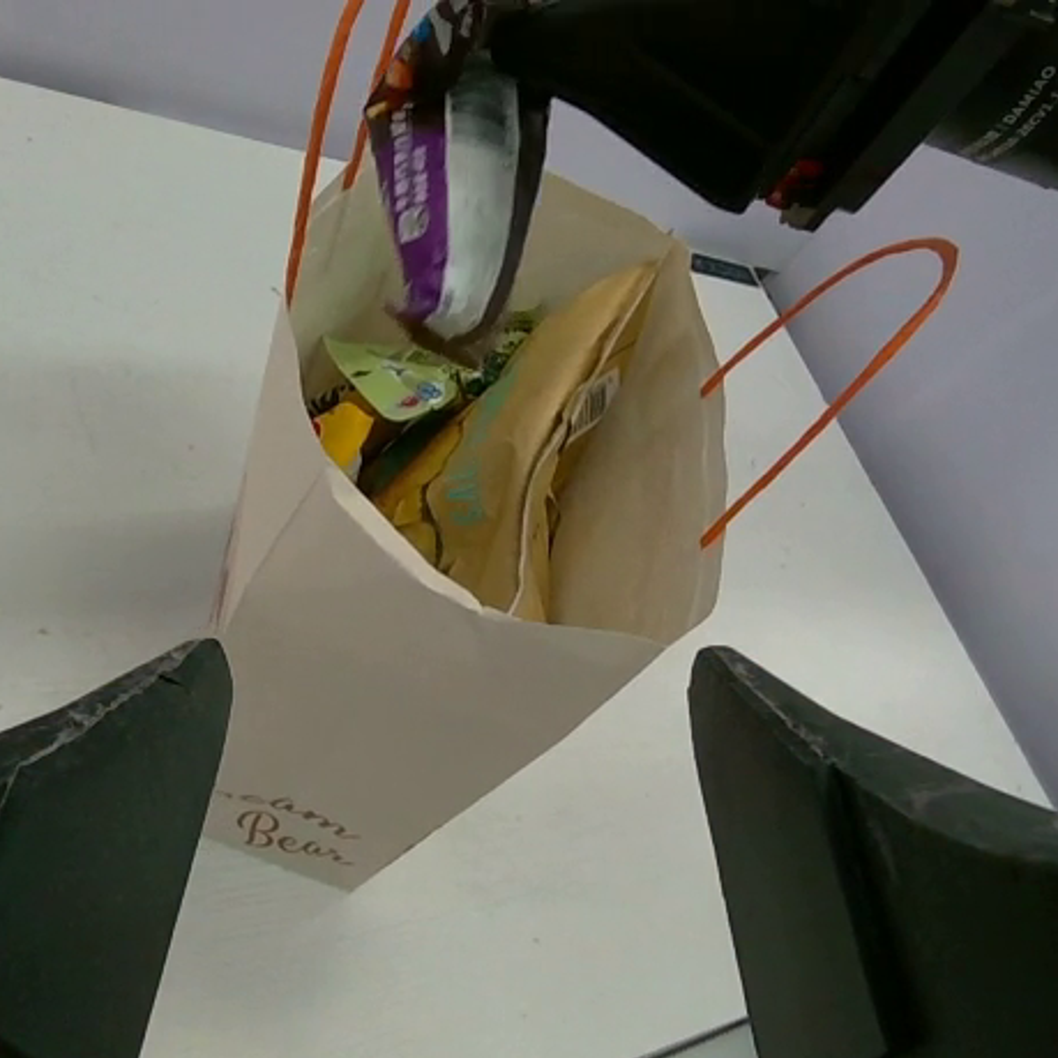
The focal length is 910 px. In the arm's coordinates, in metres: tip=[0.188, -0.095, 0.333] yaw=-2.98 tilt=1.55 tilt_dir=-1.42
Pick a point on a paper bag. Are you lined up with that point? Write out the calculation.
Paper bag: at (395, 701)
Where the gripper would land if lowered vertically: (107, 1020)
Error right in the picture: about 0.039 m
Error up in the picture: about 0.064 m
Picture right, in the arm's axes = (cos(yaw), sin(yaw)) = (cos(-2.98), sin(-2.98)) = (-0.987, -0.161)
Picture up, in the arm's axes = (-sin(yaw), cos(yaw)) = (0.161, -0.987)
Move = error right * picture right + error up * picture up = 0.039 * (-0.987, -0.161) + 0.064 * (0.161, -0.987) = (-0.028, -0.069) m
New position = tip + move = (0.188, -0.095) + (-0.028, -0.069) = (0.160, -0.164) m
Length of the move = sqrt((-0.028)^2 + (-0.069)^2) = 0.074 m
Lined up (within 0.02 m)? 0.074 >= 0.02, so no
